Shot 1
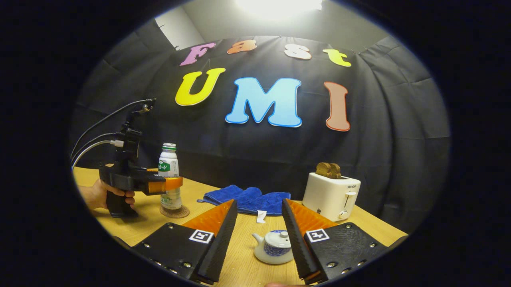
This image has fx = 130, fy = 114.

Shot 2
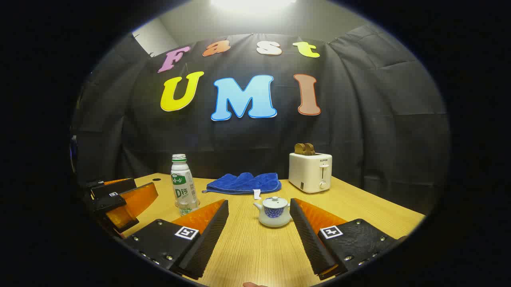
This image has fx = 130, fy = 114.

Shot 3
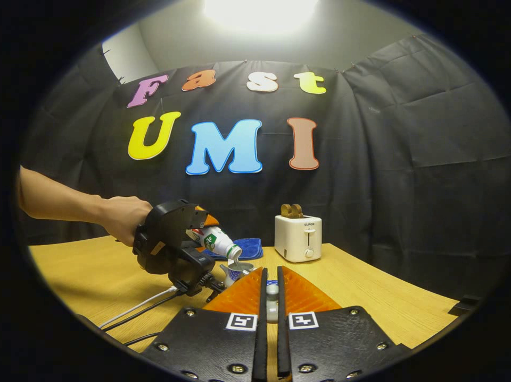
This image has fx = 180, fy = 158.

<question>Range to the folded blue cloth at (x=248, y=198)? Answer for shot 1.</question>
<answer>42.0cm</answer>
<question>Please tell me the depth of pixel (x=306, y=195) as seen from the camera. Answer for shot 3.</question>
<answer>76.6cm</answer>
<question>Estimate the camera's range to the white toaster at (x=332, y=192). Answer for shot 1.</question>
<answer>29.3cm</answer>
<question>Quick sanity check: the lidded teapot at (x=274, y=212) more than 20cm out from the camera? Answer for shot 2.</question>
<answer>yep</answer>
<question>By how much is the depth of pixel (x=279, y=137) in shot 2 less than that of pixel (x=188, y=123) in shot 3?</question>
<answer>14.1cm</answer>
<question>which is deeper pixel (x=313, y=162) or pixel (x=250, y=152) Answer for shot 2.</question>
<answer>pixel (x=250, y=152)</answer>
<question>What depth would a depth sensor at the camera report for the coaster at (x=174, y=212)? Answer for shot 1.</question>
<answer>26.2cm</answer>
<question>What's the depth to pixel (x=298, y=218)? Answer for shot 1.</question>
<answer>9.5cm</answer>
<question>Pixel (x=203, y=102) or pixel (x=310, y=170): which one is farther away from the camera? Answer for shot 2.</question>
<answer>pixel (x=203, y=102)</answer>
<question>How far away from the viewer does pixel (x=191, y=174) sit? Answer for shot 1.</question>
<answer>62.6cm</answer>
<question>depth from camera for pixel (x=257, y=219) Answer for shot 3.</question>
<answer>75.4cm</answer>
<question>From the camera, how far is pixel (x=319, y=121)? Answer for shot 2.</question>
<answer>67.3cm</answer>
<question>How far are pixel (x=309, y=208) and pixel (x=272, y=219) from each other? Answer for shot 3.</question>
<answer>18.1cm</answer>
